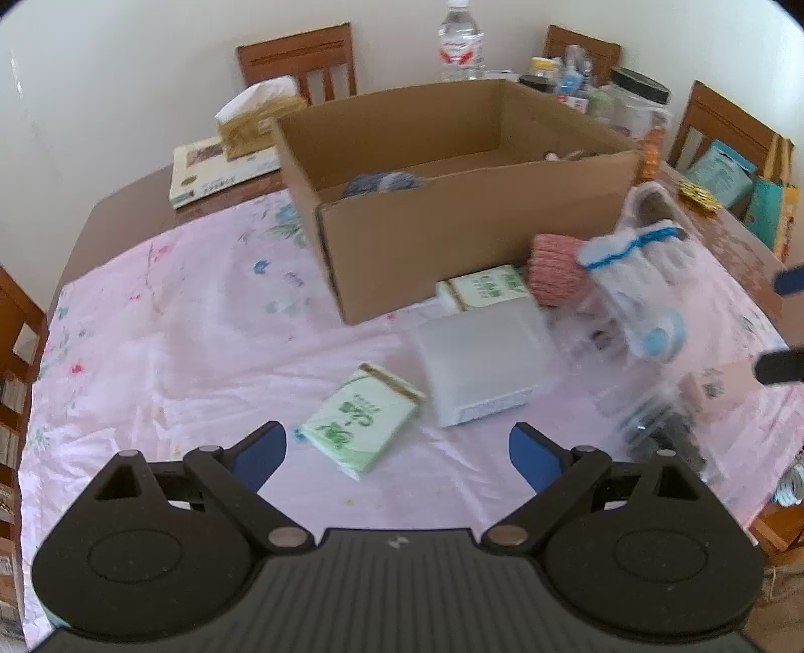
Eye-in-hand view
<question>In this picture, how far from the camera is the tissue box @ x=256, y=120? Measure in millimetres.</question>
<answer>Maybe 426 mm.</answer>
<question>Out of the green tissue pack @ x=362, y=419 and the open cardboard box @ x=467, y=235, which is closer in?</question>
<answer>The nearer one is the green tissue pack.</answer>
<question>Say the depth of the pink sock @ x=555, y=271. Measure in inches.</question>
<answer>Close to 10 in.</answer>
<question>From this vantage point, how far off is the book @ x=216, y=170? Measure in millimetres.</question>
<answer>Around 443 mm.</answer>
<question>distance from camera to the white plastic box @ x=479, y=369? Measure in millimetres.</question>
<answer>About 206 mm.</answer>
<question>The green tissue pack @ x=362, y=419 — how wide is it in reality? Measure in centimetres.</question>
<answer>Looks like 6 cm.</answer>
